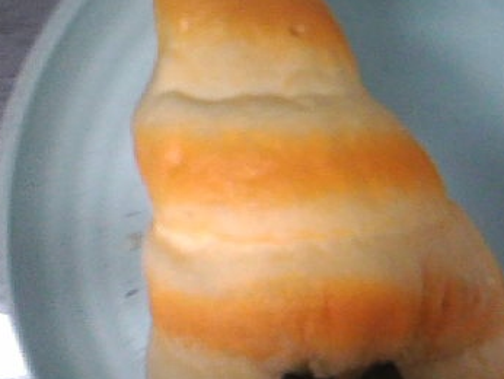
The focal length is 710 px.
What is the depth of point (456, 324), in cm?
12.3
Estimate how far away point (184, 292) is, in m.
0.113
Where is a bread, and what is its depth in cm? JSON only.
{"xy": [312, 248], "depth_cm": 11.1}
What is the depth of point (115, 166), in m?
0.201
